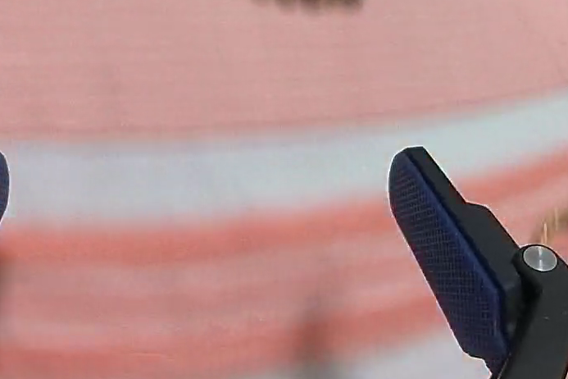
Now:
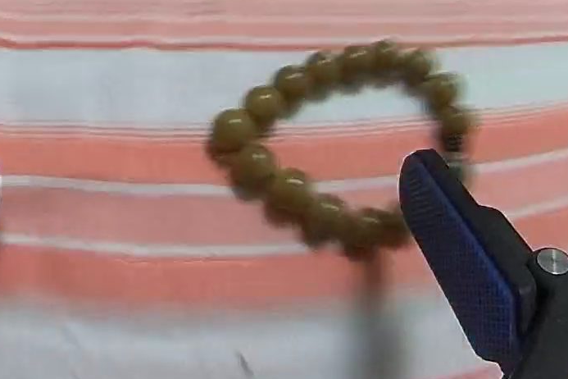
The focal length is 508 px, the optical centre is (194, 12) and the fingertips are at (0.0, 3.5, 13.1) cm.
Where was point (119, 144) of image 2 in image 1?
[31, 232]
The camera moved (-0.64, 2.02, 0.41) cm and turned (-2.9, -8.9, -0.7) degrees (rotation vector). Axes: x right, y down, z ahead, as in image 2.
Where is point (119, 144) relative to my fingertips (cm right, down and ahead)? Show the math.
In image 1: (31, 232)
Lens distortion: too large to triangulate
Estimated depth ~ 13.6 cm
Right of the camera ~ -2.1 cm
Down from the camera ~ 3.7 cm
From the fingertips = (right, down, depth) - fingertips = (-2.1, 3.7, 13.6) - (0.0, 3.5, 13.1) = (-2.1, 0.2, 0.5) cm
If I closed now, would that point be between the fingertips? maybe
